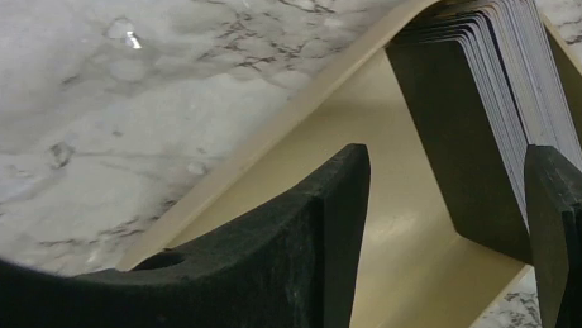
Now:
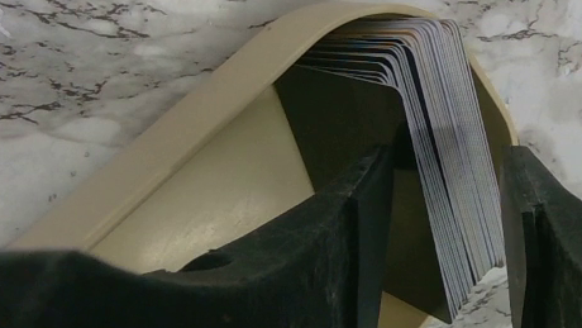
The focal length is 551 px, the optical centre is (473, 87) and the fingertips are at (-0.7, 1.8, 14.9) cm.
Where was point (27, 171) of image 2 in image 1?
[251, 105]
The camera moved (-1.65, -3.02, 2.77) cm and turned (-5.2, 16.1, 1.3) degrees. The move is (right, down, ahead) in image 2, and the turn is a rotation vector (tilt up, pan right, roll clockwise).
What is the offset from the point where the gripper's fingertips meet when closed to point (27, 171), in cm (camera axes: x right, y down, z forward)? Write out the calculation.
Match in image 1: (251, 105)
Lens distortion: small
Corrected for the turn = (251, 105) rotated by (5.2, -16.1, -1.3) degrees = (41, 61)
Shift in y = 61 − 171 = -110 px
Pixels from centre = 61 − 87 = -26 px
Depth = (focal length × move down − pixels from centre × move ahead) ÷ shift = (551 × (-3.02) − (-26) × 2.77) ÷ (-110) = (-1664.02 − (-72.02)) ÷ (-110) = -1592 ÷ (-110) = 14.5 cm
Right of the camera ≈ -11.9 cm
Down from the camera ≈ 2.3 cm
Offset = (right, down, depth) − fingertips = (-11.9, 2.3, 14.5) − (-0.7, 1.8, 14.9) = (-11.2, 0.5, -0.4) cm
Between the fingers? no
